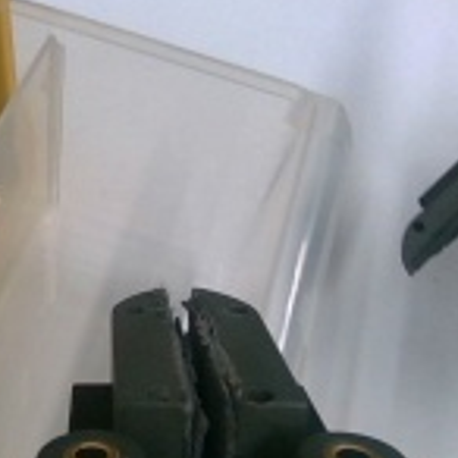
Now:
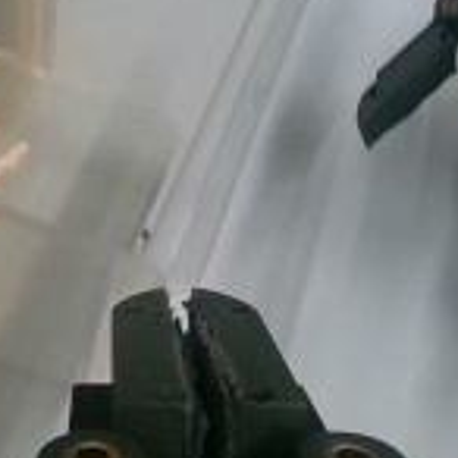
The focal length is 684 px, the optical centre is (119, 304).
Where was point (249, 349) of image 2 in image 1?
on the gripper
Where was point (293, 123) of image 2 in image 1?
[318, 229]
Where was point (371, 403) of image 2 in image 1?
out of view
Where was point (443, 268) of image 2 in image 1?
out of view
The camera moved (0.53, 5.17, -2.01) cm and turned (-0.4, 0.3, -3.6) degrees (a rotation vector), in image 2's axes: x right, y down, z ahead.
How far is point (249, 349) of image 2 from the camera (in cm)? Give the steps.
Match in image 1: it moves with the camera, so can't triangulate
Depth by eye: about 9.0 cm
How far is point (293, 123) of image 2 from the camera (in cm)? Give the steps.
Match in image 1: (318, 229)
Lens distortion: small
Without the rotation = (318, 229) rotated by (0.4, -0.3, 3.6) degrees = (319, 237)
Disparity in y = 237 - 123 = 114 px
Pixels from centre = 237 - 304 = -67 px
Depth = (focal length * move down - pixels from centre * move ahead) / disparity = (684 * 5.17 - (-67) * (-2.01)) / 114 = (3536.28 - 134.67) / 114 = 3401.61 / 114 = 29.8 cm
